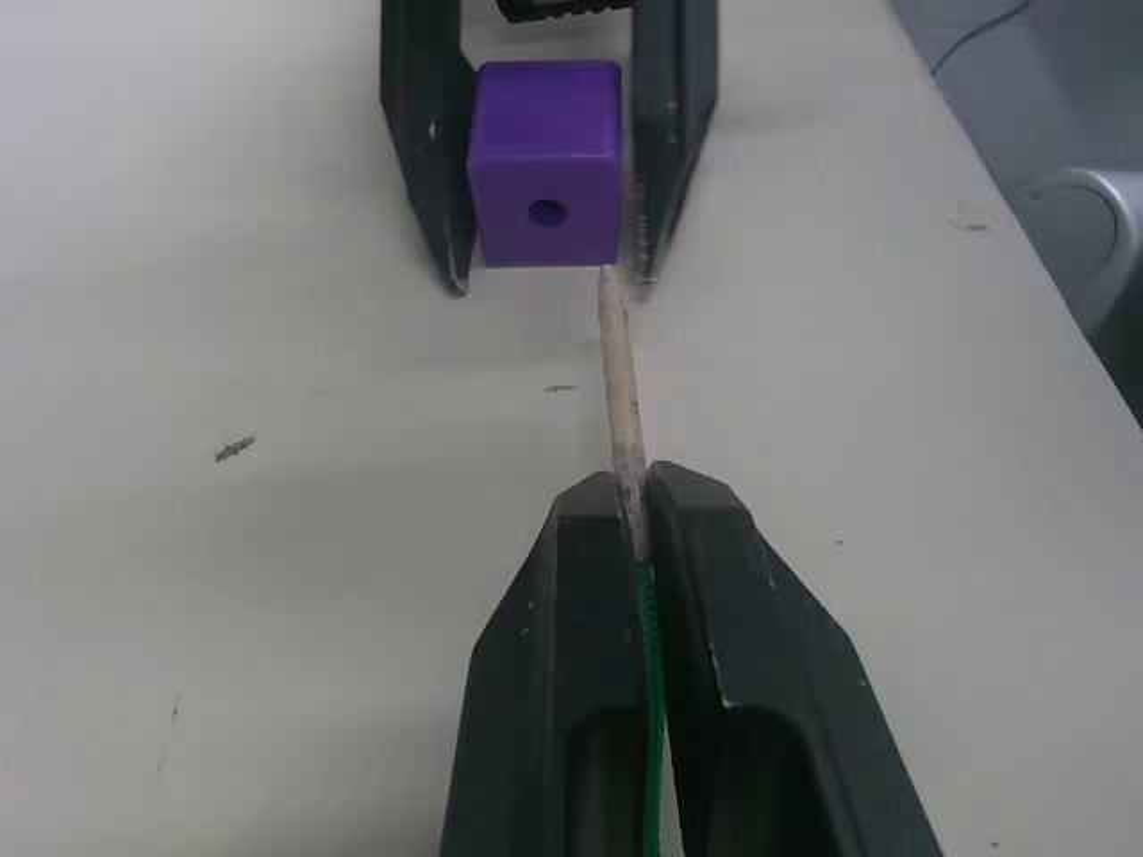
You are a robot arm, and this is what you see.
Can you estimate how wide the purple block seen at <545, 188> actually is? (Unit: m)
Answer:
Probably around 0.027 metres.
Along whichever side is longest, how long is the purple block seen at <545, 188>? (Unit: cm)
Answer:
Somewhere around 3.9 centimetres.
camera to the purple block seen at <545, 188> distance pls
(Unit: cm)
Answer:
Close to 12.8 centimetres.
